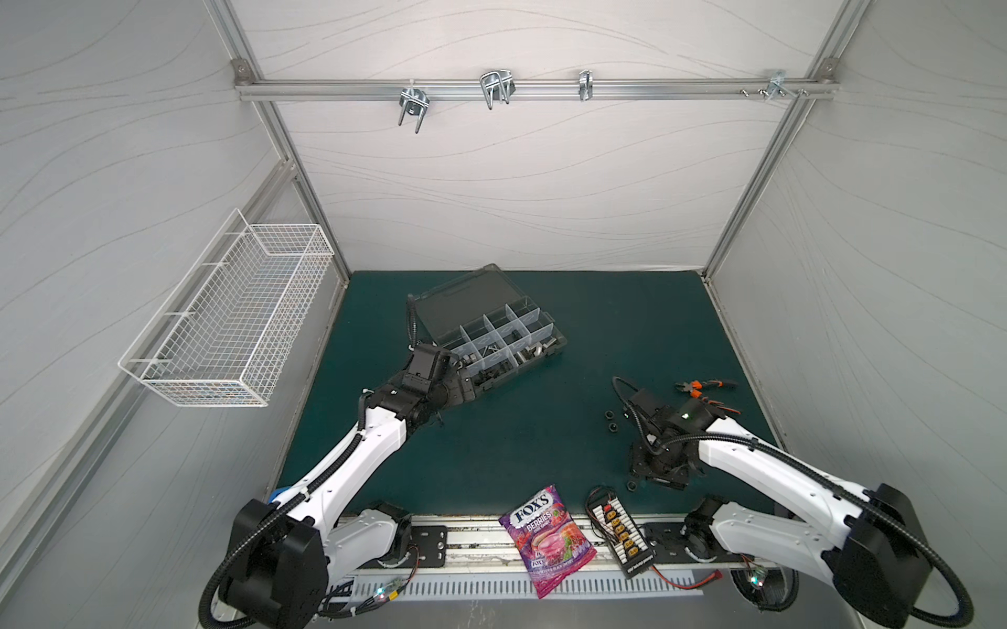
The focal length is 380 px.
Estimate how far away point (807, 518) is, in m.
0.47
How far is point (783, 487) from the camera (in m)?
0.48
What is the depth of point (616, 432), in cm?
90.3
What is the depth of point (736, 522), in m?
0.61
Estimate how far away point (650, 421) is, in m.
0.65
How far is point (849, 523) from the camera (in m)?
0.42
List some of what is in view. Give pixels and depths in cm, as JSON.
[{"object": "clear plastic organizer box", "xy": [489, 325], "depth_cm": 105.5}, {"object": "black parallel charging board", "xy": [604, 511], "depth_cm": 77.8}, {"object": "orange black side cutters", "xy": [694, 388], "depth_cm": 96.8}]
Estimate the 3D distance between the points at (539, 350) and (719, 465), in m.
0.54
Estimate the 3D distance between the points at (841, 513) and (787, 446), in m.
0.61
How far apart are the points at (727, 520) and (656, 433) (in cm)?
17.4
